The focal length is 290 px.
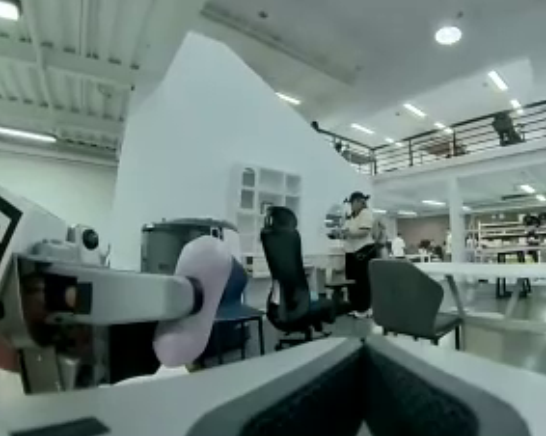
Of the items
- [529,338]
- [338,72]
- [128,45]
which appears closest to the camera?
[529,338]

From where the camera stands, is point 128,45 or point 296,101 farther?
point 296,101

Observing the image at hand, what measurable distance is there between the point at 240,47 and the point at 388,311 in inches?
292.37

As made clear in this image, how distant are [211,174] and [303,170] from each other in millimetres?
1471

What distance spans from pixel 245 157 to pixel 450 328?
124.59 inches

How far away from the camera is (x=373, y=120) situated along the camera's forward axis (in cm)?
867.3

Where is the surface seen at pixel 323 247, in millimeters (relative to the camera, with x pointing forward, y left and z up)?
(4315, -731, -453)

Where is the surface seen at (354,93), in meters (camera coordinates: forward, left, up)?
(7.944, -2.262, 3.731)

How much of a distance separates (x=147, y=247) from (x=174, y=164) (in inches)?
48.59

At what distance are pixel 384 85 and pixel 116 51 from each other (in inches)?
269.52

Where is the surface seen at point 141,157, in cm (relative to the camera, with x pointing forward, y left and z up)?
(255.6, 115.7, 50.5)

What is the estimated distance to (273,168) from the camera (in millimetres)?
3998

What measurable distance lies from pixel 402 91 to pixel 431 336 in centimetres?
769.2

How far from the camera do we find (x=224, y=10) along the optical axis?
19.043ft

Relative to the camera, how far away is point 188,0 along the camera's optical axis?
1.61 metres

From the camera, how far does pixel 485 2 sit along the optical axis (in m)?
3.66

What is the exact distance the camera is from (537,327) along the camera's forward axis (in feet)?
3.38

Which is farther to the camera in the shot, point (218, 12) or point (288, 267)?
point (218, 12)

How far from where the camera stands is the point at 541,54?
3.72 meters

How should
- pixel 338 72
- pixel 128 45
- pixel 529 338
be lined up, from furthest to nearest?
pixel 338 72, pixel 128 45, pixel 529 338

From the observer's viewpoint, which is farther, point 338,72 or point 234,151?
point 338,72

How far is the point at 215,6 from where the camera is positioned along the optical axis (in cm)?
573.1

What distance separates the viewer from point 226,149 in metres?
3.68
